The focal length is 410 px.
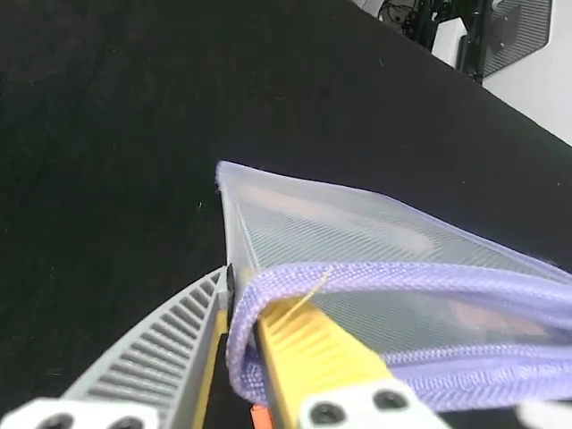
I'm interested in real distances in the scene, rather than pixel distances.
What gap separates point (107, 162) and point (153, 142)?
0.106 ft

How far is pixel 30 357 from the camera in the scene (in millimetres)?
235

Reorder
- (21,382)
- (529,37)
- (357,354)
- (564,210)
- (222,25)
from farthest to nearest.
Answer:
(529,37), (564,210), (222,25), (21,382), (357,354)

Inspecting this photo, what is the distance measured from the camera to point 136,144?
0.274 metres

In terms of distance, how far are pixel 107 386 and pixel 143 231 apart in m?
0.197

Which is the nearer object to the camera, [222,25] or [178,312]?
[178,312]

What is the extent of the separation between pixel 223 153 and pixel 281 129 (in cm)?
5.0

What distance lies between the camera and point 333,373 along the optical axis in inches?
3.27

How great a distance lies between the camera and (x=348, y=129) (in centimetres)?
33.1

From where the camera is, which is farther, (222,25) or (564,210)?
(564,210)

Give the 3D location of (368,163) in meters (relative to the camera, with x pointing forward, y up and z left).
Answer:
(0.332, 0.038, -0.075)

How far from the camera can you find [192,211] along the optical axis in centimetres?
27.9

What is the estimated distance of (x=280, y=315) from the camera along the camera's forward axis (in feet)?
0.345

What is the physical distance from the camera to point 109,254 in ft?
0.845

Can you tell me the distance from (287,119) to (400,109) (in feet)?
0.352

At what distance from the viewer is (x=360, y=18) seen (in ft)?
1.164

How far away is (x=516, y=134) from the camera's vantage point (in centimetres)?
39.2

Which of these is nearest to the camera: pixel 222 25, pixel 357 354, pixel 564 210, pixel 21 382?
pixel 357 354

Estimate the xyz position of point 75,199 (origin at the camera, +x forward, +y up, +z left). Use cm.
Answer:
(25.6, 0.6, 12.6)

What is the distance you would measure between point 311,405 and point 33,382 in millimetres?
227

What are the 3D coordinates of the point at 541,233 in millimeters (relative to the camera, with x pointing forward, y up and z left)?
(379, -23, -246)

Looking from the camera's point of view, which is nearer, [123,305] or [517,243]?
[123,305]

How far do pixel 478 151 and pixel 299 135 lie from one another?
0.176m
